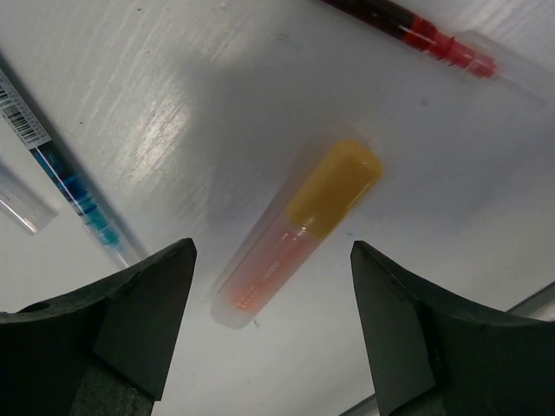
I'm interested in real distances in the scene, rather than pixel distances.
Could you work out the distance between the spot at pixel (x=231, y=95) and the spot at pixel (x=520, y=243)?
161 mm
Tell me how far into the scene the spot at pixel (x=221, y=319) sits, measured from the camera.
195 mm
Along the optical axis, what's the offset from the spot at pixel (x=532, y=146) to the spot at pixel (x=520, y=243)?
26 mm
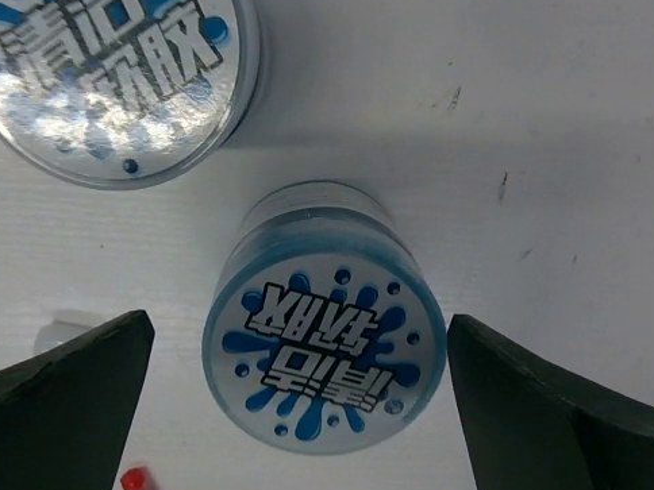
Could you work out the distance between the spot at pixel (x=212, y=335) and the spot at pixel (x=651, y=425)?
95 mm
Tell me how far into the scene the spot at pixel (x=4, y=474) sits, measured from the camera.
80 mm
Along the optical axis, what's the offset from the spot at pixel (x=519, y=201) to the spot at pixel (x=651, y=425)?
-123 mm
